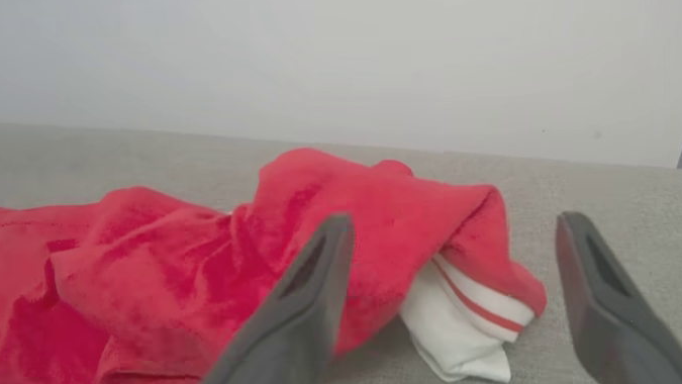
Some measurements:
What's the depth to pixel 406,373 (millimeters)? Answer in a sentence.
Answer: Its depth is about 237 mm.
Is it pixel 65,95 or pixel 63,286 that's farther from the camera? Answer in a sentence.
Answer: Pixel 65,95 is the farther one.
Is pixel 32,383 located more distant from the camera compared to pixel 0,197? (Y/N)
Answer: N
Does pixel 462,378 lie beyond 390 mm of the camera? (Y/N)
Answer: N
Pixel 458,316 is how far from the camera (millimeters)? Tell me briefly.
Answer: Close to 223 mm.
